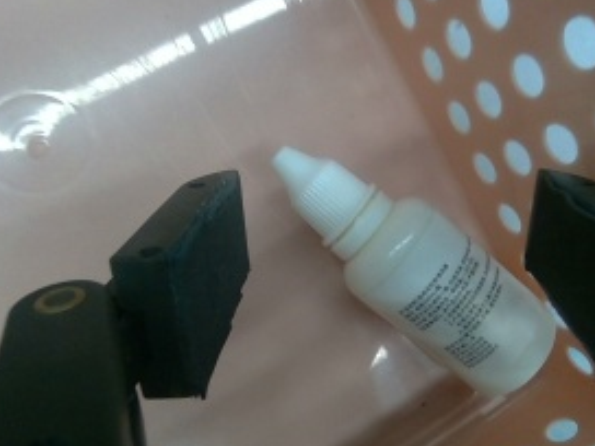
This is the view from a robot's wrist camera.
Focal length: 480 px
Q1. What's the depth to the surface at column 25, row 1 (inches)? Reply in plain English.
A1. The z-distance from the camera to the surface at column 25, row 1 is 5.2 inches.

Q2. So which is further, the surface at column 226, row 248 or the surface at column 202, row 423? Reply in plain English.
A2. Between the surface at column 226, row 248 and the surface at column 202, row 423, the more distant from the lens is the surface at column 202, row 423.

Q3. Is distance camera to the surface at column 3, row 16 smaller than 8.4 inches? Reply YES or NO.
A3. YES

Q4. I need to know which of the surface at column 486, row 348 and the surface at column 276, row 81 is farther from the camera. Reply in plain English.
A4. Of the surface at column 486, row 348 and the surface at column 276, row 81, the one sitting further away is the surface at column 276, row 81.

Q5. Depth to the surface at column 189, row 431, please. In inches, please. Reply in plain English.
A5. Relative to the camera, the surface at column 189, row 431 sits at a depth of 5.3 inches.

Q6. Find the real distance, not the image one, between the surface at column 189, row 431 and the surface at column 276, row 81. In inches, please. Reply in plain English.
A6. The vector from the surface at column 189, row 431 to the surface at column 276, row 81 has a length of 4.0 inches.

